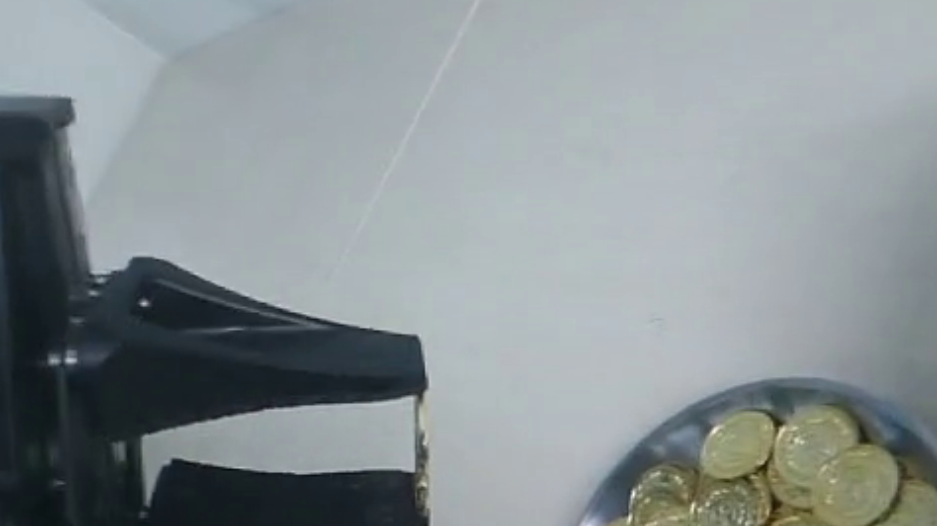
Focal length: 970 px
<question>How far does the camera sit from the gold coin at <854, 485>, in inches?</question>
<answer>It's roughly 14.2 in from the lens.</answer>
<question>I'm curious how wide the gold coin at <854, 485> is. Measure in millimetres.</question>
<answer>That'd be about 34 mm.</answer>
